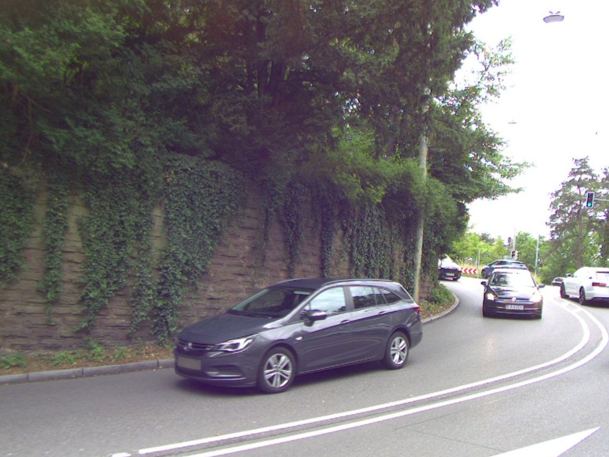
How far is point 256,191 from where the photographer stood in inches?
463

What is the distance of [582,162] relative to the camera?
73211 millimetres

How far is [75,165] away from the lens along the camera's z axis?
9314 mm

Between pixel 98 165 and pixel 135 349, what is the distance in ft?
10.3

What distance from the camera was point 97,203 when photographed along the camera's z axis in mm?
9472

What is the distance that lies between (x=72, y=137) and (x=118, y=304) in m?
2.83

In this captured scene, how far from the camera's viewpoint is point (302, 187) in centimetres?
1262

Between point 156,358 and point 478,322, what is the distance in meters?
9.17

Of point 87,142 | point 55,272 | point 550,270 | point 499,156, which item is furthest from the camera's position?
point 550,270

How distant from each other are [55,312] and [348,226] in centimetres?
740

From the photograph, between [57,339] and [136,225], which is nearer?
[57,339]

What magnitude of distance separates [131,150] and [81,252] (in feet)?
6.55

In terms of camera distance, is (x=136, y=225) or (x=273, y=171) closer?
(x=136, y=225)

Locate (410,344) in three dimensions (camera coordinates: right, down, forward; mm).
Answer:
(1861, 1952, 9382)

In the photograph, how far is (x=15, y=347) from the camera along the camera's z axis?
8.34 meters

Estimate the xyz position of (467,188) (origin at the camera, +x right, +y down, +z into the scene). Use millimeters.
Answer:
(5611, -1303, 18805)

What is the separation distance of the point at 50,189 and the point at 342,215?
7.03 metres

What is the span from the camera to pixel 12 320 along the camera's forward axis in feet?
28.0

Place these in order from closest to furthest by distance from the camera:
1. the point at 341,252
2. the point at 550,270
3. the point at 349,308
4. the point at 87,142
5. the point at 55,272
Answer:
the point at 349,308 → the point at 55,272 → the point at 87,142 → the point at 341,252 → the point at 550,270

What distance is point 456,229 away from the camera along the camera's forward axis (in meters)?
19.8

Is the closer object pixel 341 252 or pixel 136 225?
pixel 136 225

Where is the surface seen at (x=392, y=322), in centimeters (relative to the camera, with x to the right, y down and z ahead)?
(145, 149, 886)

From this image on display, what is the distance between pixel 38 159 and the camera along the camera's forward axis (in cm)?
912
